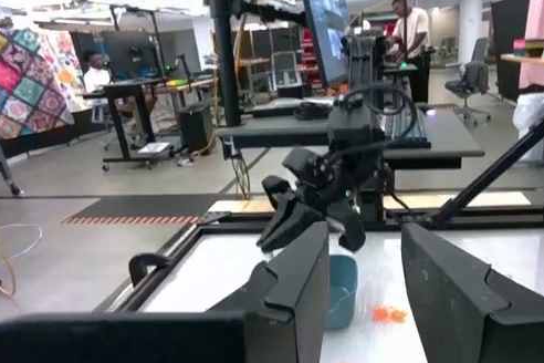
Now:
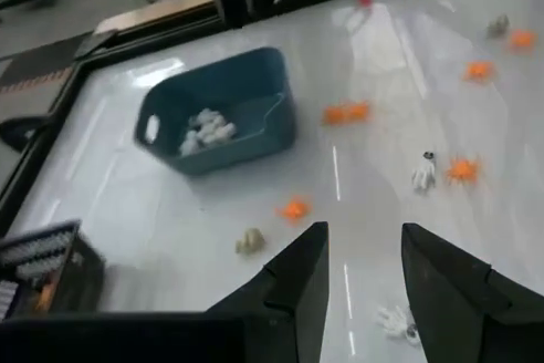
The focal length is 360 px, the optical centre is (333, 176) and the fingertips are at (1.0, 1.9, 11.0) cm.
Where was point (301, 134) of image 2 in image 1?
[354, 320]
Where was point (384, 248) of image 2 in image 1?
out of view
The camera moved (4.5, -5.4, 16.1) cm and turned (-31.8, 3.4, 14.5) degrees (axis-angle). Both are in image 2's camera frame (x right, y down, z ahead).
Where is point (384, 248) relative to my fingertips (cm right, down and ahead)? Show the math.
Same point in image 1: out of view, so can't triangulate
Estimated depth ≈ 27.4 cm
Right of the camera = (x − centre x) × depth / focal length = (384 − 333) × 27.4 / 360 = 3.9 cm
Down from the camera = (y − centre y) × depth / focal length = (248 − 176) × 27.4 / 360 = 5.5 cm
Offset = (right, down, depth) − fingertips = (3.9, 5.5, 27.4) − (1.0, 1.9, 11.0) = (2.9, 3.6, 16.4) cm
Between the fingers? no
